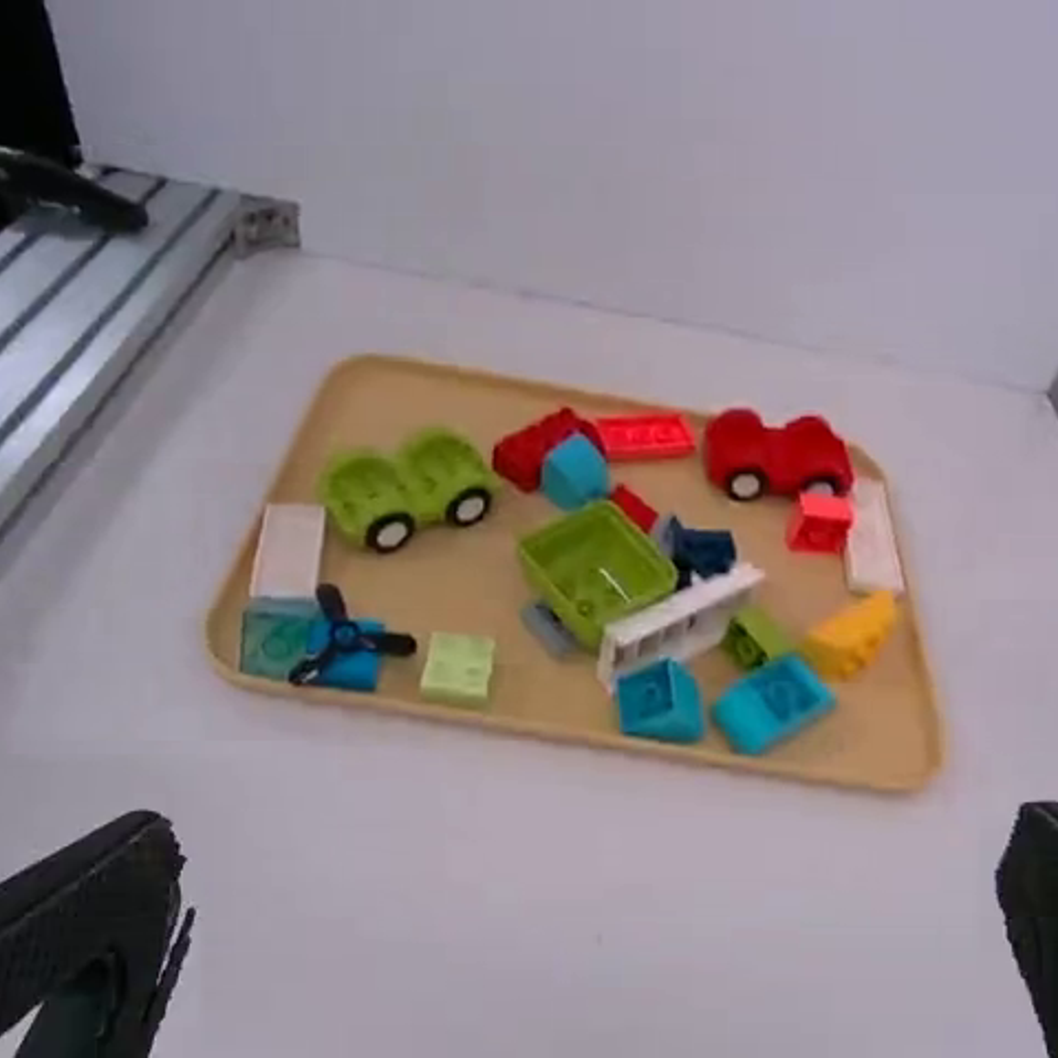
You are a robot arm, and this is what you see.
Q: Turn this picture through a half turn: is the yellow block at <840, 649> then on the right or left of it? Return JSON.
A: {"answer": "left"}
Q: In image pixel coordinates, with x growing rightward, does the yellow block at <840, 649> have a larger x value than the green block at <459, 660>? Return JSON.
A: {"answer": "yes"}
